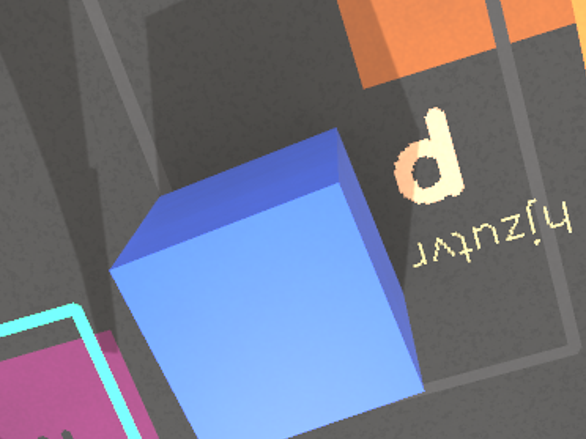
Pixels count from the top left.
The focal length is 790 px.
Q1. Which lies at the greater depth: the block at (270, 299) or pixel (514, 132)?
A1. Pixel (514, 132).

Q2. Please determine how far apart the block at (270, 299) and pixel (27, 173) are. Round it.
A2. 6 centimetres.

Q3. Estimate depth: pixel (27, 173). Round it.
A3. 14 centimetres.

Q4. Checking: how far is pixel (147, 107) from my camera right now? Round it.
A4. 13 centimetres.

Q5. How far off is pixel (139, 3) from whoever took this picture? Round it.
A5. 13 centimetres.

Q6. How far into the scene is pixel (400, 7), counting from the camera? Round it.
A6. 13 centimetres.

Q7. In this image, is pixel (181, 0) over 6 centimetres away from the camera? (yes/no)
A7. Yes.

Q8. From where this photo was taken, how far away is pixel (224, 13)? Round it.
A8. 13 centimetres.

